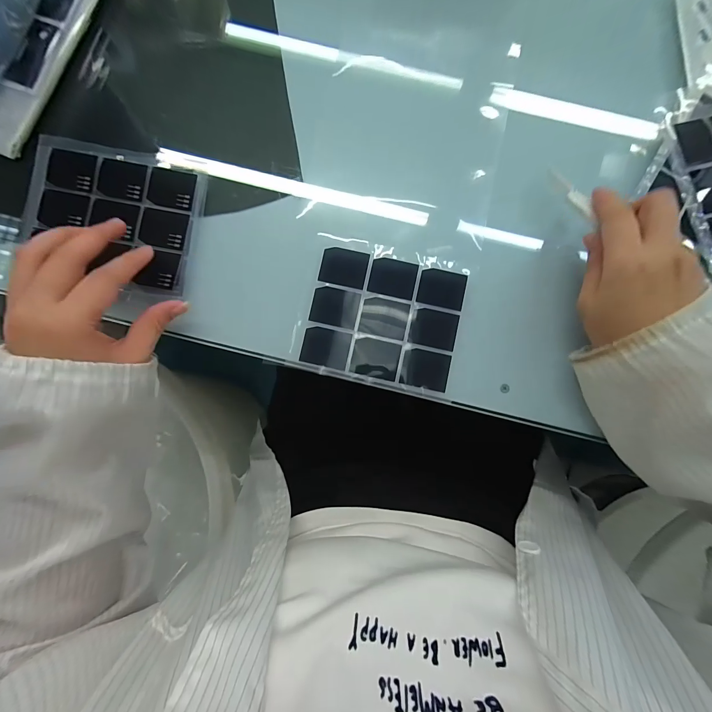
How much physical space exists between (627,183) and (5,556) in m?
0.558

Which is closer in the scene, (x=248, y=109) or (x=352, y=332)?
(x=352, y=332)

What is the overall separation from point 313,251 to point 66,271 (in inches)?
6.69

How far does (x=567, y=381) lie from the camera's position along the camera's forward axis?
11.10 inches

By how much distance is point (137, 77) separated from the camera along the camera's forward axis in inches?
16.27

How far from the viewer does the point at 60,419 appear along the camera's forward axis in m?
0.193

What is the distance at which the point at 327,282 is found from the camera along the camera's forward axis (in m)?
0.277

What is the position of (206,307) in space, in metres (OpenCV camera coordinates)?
(-0.129, -0.041, 0.275)

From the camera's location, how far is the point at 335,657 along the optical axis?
177 mm

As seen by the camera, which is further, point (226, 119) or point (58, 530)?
point (226, 119)

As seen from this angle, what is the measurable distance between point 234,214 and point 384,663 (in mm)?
336

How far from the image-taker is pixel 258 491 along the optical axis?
0.376 metres

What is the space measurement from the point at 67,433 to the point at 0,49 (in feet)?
1.067

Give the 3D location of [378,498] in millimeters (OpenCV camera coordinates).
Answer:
(33, 203, 457)

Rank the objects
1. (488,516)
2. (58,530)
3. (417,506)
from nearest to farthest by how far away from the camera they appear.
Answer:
1. (58,530)
2. (488,516)
3. (417,506)

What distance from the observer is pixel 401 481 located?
45.9 cm

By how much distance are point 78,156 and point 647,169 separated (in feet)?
1.604

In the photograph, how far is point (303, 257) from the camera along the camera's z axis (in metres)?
0.279

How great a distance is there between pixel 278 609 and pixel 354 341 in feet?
0.633

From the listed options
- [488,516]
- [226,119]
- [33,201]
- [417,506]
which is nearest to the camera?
[33,201]

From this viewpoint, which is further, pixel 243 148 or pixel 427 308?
pixel 243 148

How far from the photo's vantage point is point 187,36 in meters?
0.426

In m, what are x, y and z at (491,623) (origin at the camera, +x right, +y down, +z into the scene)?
(0.087, 0.171, 0.205)
